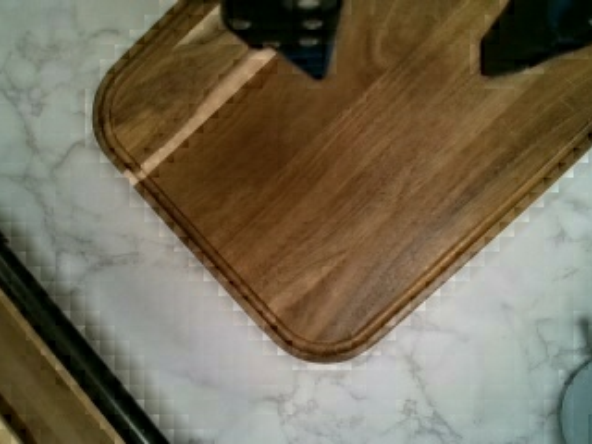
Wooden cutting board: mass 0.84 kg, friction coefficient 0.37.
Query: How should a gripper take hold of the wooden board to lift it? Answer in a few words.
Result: Firmly by an edge, keeping it level.
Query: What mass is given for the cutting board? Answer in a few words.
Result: 0.84 kg
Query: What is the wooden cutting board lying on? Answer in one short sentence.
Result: The cutting board is lying on a white surface with grey marble-like veins.
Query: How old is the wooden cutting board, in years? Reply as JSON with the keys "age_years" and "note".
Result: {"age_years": null, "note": "The board's age can't be told from the photo."}
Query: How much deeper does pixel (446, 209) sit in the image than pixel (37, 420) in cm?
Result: 5.8 cm
